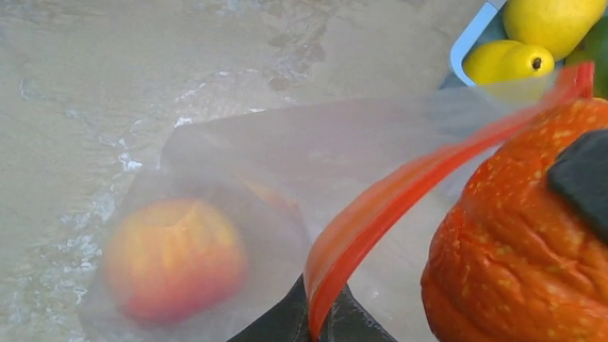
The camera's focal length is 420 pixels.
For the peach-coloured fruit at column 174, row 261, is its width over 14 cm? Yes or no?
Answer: no
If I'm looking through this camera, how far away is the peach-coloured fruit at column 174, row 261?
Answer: 29 cm
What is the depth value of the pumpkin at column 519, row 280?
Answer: 8 cm
